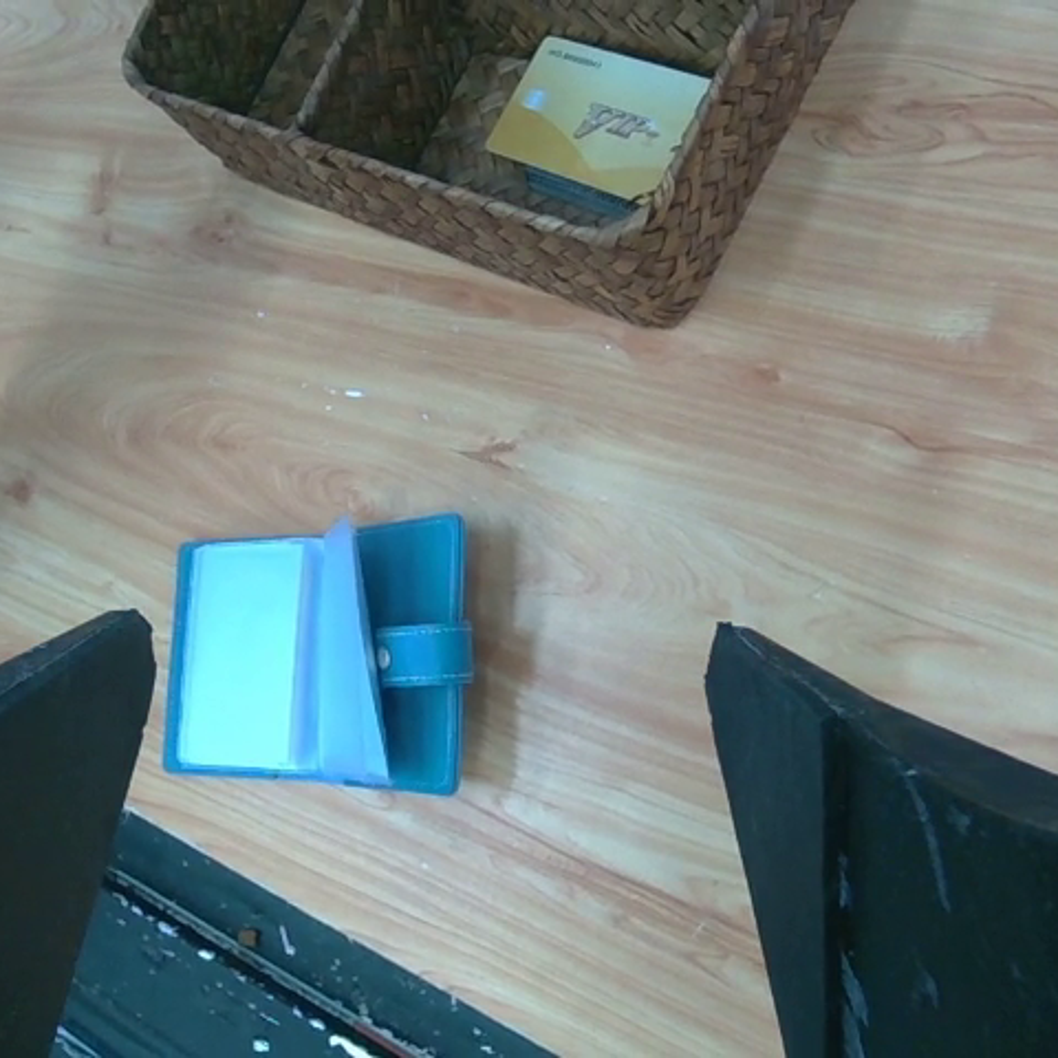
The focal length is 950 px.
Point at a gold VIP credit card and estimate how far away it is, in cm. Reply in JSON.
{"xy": [598, 111], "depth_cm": 37.1}
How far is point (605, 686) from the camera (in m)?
0.356
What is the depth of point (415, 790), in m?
0.346
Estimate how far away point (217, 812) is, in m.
0.410
